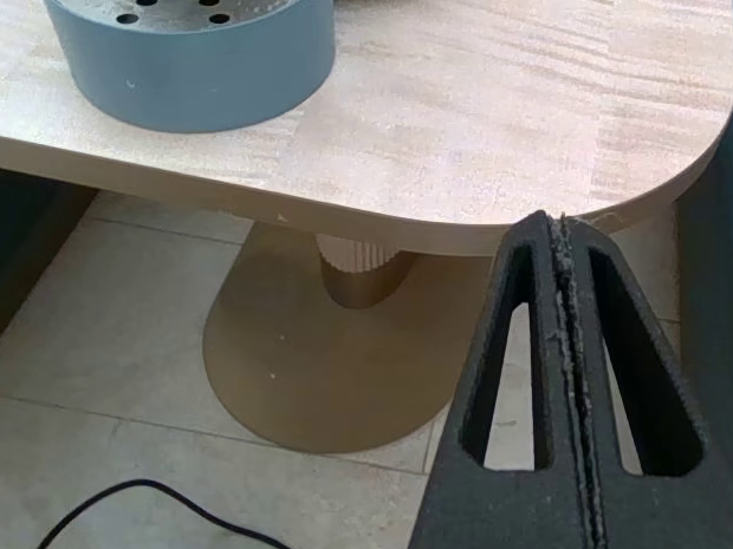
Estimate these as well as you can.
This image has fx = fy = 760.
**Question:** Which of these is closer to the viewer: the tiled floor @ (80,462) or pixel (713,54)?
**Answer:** pixel (713,54)

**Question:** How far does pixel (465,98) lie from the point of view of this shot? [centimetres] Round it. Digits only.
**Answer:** 36

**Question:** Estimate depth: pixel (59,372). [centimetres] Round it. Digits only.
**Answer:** 112

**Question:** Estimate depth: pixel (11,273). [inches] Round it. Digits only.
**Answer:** 44

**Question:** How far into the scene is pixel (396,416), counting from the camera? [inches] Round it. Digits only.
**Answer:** 42

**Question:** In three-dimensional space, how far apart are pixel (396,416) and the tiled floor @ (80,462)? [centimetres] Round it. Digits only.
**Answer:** 41

